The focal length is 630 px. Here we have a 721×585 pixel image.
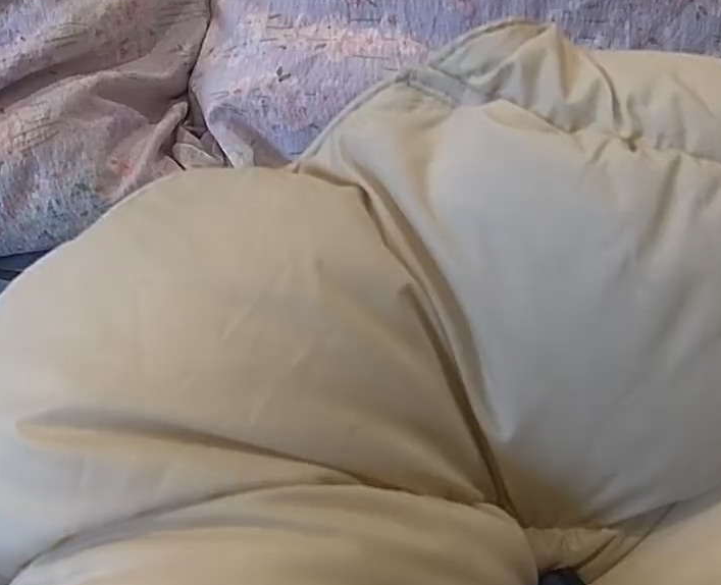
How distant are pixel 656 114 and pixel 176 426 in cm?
7.9

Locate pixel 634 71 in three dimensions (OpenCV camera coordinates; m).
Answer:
(0.042, -0.035, 0.084)

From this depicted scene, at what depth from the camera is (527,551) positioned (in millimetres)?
94

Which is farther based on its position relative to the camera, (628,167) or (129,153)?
(129,153)

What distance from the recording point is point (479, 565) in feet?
0.28

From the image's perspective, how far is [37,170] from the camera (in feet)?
0.73

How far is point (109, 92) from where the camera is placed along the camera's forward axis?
0.784 ft

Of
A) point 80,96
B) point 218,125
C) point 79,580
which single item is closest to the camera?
point 79,580

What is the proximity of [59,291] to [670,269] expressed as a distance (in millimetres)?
88

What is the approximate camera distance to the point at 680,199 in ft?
0.25

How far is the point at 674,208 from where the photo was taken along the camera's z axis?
0.08 metres

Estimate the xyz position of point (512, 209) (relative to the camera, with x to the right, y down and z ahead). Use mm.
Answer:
(20, -11, 80)

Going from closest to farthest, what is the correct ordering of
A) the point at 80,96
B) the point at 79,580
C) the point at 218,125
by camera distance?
the point at 79,580 → the point at 80,96 → the point at 218,125

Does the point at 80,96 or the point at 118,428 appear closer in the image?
the point at 118,428

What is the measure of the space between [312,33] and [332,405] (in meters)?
0.21

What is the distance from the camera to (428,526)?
0.08 metres

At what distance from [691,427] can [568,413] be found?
2.0 cm

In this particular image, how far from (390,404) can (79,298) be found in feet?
0.16

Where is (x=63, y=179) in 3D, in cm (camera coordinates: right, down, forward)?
(-11.5, -4.9, 22.8)

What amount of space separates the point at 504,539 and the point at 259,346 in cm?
4.8

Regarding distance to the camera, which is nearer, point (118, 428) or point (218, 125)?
point (118, 428)

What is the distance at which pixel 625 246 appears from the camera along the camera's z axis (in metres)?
0.08

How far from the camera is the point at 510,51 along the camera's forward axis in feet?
0.29
